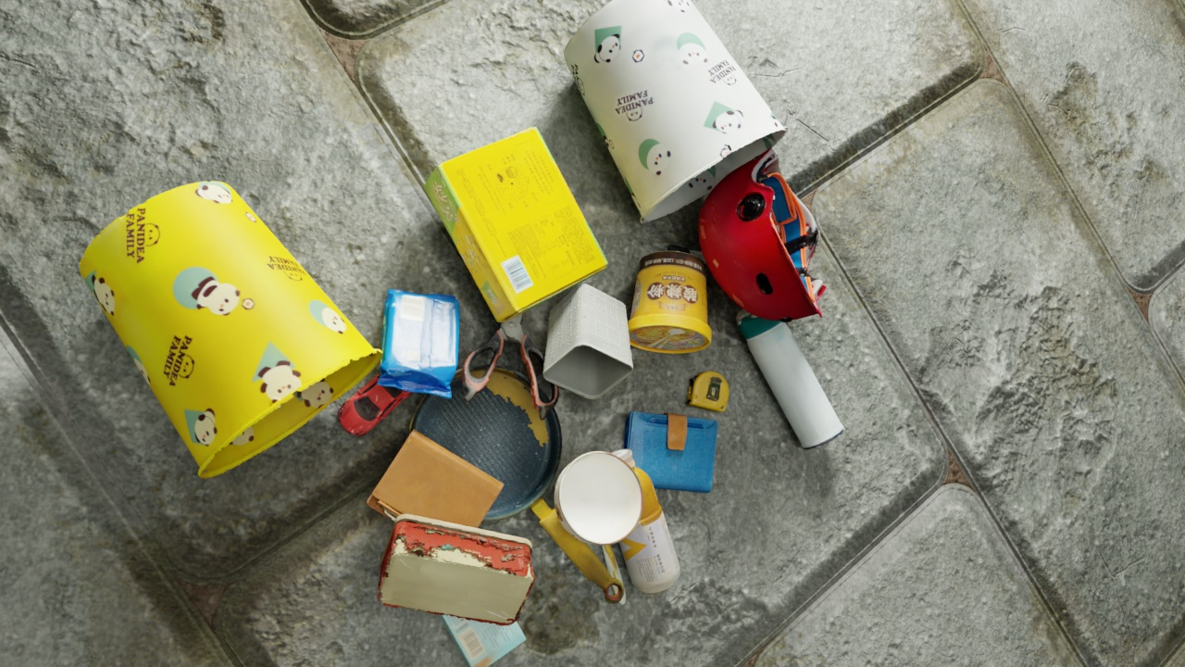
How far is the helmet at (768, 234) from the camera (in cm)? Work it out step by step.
Edge pixels: (769, 149), (769, 319)
True size across the line of sight ≈ 23.2 cm
Size in pixels = 319 − 149 = 170 px
Focal length ≈ 850 px
Depth = focal length × true size / size in pixels = 850 × 23.2 / 170 = 116.0 cm
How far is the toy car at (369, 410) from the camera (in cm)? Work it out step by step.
Edge pixels: (347, 432), (395, 388)
True size across the line of sight ≈ 8.1 cm
Size in pixels = √((395 − 347)² + (432 − 388)²) = 65 px
Depth = focal length × true size / size in pixels = 850 × 8.1 / 65 = 105.9 cm
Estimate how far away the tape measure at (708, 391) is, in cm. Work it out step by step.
Edge pixels: (687, 391), (729, 391)
True size across the line of sight ≈ 5.9 cm
Size in pixels = 729 − 687 = 42 px
Depth = focal length × true size / size in pixels = 850 × 5.9 / 42 = 119.4 cm
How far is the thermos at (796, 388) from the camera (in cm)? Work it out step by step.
Edge pixels: (746, 312), (820, 445)
True size across the line of sight ≈ 22.1 cm
Size in pixels = √((820 − 746)² + (445 − 312)²) = 152 px
Depth = focal length × true size / size in pixels = 850 × 22.1 / 152 = 123.6 cm
